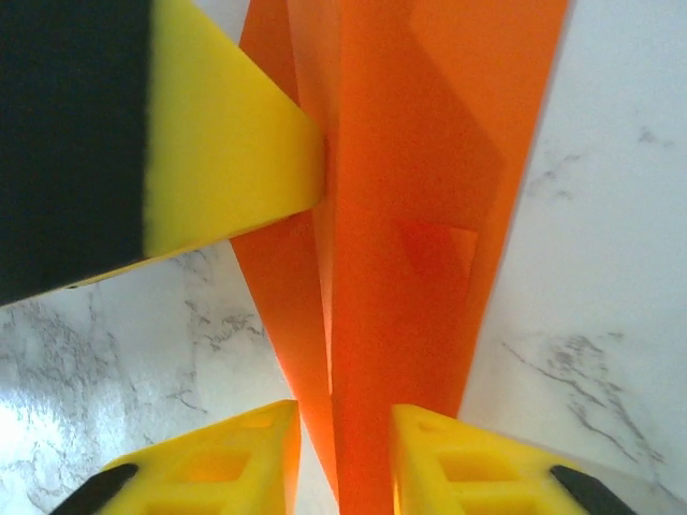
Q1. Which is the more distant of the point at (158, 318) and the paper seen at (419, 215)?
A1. Farther: the point at (158, 318)

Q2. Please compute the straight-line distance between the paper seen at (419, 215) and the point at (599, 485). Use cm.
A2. Around 6.5 centimeters.

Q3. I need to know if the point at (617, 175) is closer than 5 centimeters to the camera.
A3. No.

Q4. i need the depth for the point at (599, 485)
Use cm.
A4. Roughly 6.0 centimeters.

